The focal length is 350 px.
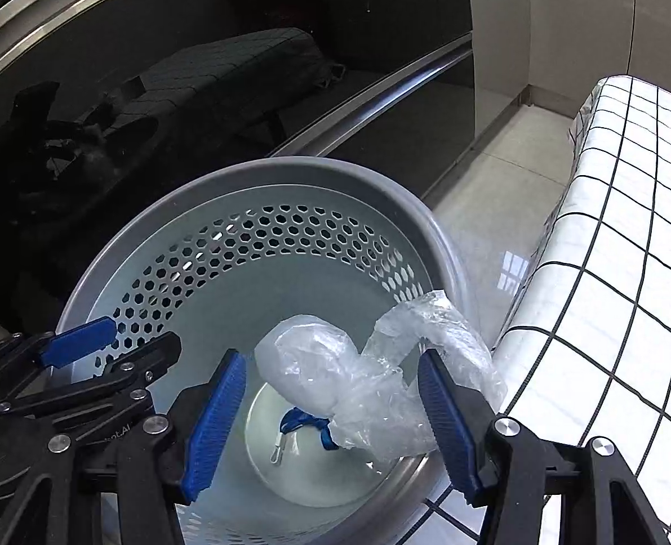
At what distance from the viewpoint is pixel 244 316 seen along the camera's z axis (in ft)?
1.091

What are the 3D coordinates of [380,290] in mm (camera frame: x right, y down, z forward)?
(34, 14, 263)

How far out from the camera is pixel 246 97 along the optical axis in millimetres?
325

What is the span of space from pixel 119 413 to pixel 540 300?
196 mm

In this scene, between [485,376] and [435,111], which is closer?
[485,376]

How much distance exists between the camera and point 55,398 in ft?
0.313

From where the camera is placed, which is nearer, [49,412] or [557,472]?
[557,472]

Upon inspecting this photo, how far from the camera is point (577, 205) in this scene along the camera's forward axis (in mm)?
188

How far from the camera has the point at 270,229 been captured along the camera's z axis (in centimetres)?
28.2

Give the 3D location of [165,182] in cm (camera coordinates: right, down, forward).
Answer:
(-16.9, -9.0, 30.8)

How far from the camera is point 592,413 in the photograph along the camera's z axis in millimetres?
114

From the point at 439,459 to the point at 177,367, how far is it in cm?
26.0

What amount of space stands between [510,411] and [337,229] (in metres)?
0.174

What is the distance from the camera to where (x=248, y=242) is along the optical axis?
29.1cm

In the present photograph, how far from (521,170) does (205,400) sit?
38.45 inches

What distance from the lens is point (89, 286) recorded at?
0.693 ft

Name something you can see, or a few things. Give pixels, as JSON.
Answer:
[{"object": "crumpled clear plastic bag", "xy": [329, 377]}, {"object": "checked cloth", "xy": [668, 260]}]

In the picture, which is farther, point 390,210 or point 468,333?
point 390,210
